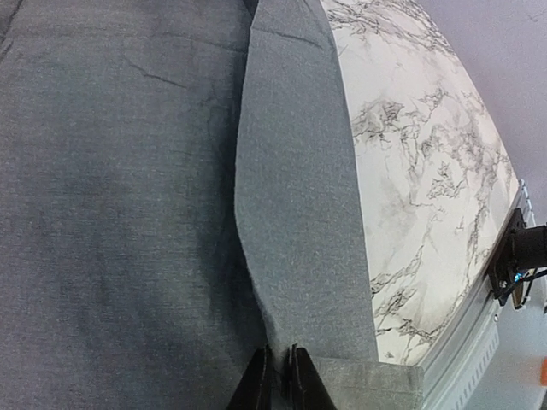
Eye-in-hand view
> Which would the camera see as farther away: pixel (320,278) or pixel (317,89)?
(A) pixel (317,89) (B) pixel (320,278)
A
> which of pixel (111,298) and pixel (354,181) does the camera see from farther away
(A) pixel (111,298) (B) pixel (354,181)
B
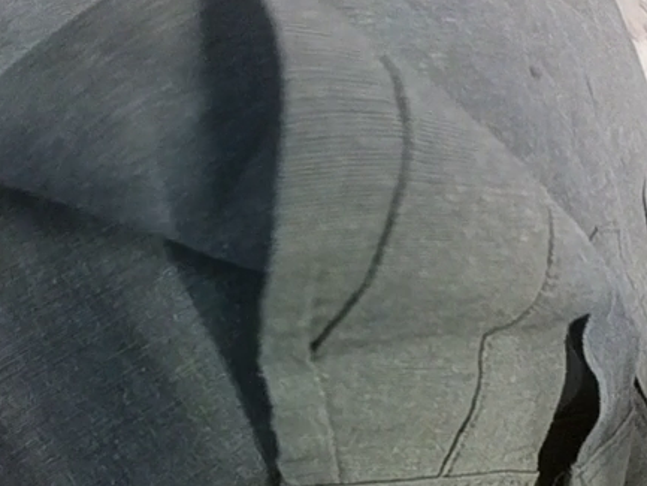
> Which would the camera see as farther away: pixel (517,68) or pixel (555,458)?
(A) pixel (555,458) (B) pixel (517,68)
B
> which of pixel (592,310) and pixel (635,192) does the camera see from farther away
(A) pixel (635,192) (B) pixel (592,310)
A
